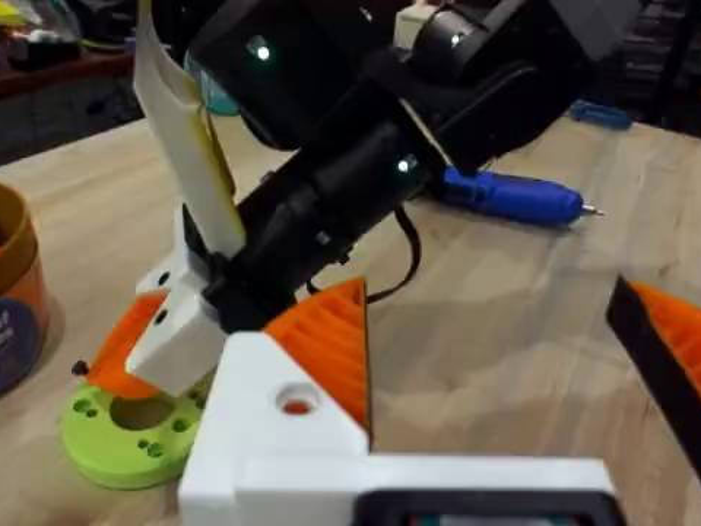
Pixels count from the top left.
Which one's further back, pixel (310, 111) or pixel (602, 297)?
Pixel (602, 297).
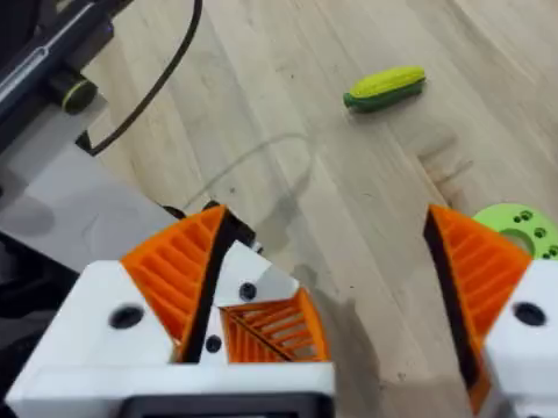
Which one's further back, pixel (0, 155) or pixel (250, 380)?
Pixel (0, 155).
